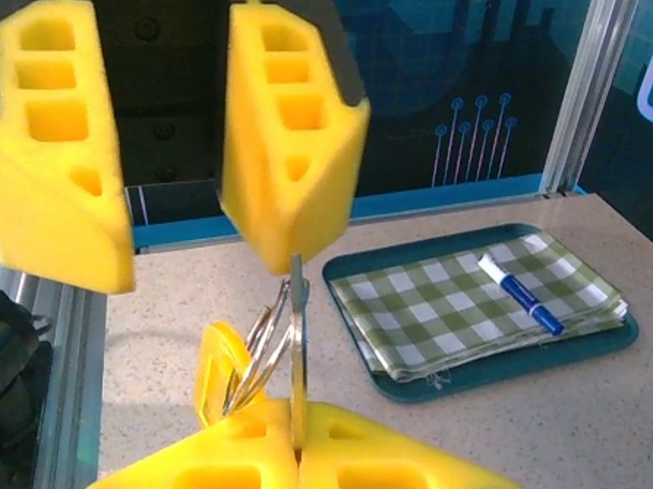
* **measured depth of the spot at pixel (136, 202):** 77.2cm
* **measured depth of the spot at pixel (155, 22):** 14.4cm
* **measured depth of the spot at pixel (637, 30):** 75.5cm
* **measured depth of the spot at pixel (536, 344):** 62.3cm
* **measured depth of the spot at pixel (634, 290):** 70.6cm
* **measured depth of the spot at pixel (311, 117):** 12.1cm
